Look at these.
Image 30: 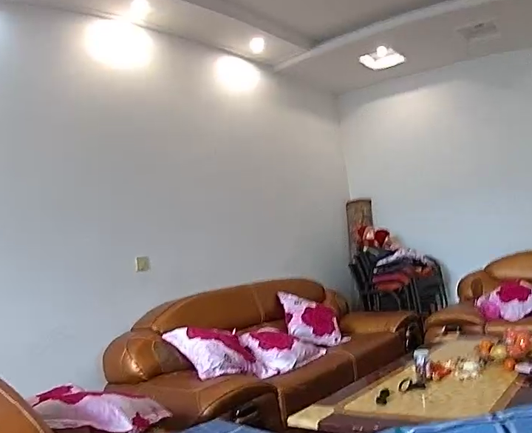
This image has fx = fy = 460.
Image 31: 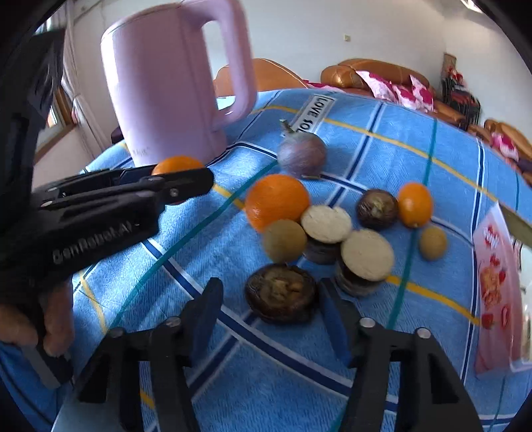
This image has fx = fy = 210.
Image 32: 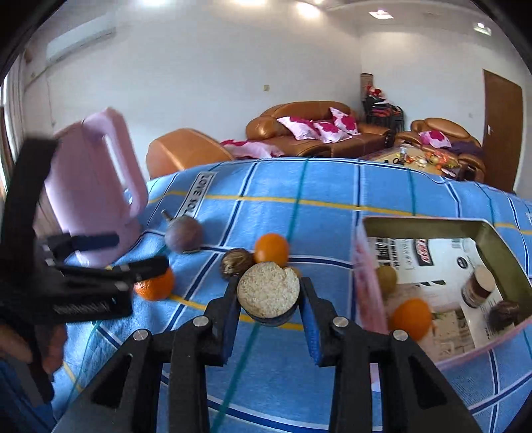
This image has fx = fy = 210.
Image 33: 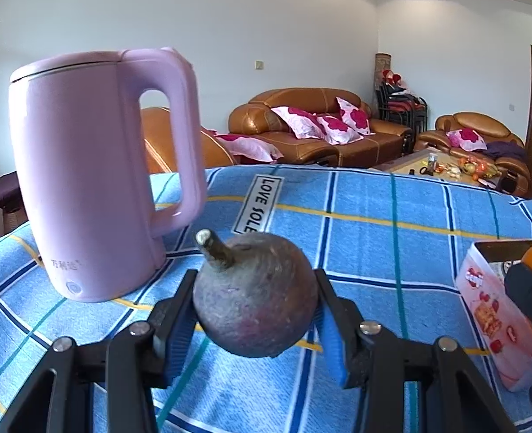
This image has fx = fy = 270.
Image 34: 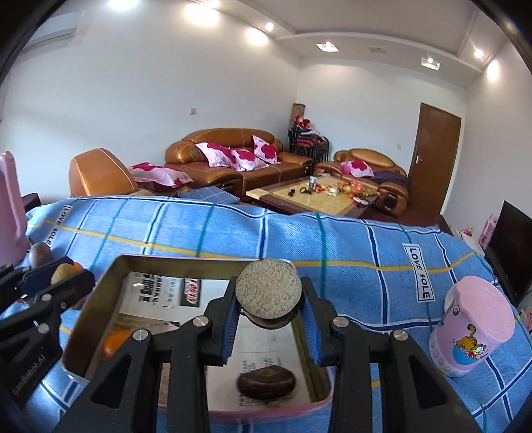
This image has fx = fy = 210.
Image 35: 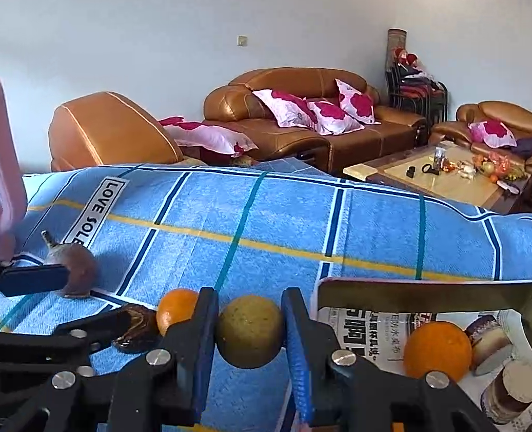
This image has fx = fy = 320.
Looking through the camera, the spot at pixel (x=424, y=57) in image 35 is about 3.4 m away.
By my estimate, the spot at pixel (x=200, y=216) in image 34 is 0.3 m from the camera.
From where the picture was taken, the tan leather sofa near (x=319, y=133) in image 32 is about 2.0 m away.
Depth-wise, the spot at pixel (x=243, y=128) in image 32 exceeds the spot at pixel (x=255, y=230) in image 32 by 2.0 m.
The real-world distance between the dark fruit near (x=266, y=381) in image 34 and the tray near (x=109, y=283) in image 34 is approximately 0.2 m.
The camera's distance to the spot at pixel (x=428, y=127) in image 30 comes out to 4.2 m.
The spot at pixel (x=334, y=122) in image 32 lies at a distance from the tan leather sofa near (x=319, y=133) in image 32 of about 0.6 m.
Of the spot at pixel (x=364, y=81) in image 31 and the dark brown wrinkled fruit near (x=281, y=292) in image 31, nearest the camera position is the dark brown wrinkled fruit near (x=281, y=292) in image 31.
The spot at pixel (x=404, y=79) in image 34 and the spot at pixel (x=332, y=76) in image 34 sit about 1.5 m from each other.
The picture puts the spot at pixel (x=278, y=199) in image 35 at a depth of 0.3 m.
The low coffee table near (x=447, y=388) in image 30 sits 1.4 m from the camera.
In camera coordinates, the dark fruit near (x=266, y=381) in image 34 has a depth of 0.1 m.
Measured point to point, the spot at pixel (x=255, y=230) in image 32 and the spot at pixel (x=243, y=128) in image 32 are 2.3 m apart.
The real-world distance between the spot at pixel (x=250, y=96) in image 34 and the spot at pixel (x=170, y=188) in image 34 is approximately 2.5 m.
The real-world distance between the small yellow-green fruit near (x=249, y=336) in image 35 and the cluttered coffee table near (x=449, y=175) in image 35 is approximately 1.7 m.
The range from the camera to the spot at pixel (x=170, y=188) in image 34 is 1.2 m.
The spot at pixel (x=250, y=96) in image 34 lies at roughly 2.8 m from the camera.
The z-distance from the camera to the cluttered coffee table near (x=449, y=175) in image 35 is 1.4 m.
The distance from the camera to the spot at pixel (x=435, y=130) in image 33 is 2.9 m.
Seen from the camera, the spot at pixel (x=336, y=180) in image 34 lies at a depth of 2.1 m.
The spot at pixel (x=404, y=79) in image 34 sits 2.4 m from the camera.
